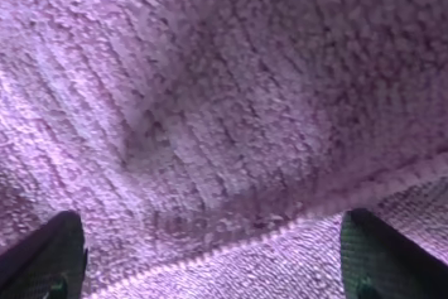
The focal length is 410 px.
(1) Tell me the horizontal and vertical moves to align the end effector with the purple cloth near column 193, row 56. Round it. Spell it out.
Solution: Left: zero centimetres, up: four centimetres
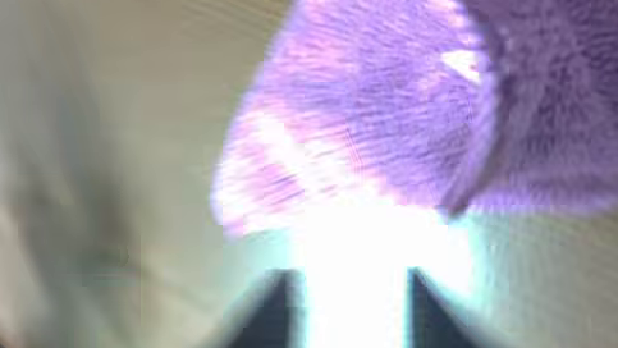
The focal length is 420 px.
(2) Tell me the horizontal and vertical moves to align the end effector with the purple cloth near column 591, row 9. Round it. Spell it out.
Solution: Right: seven centimetres, up: six centimetres
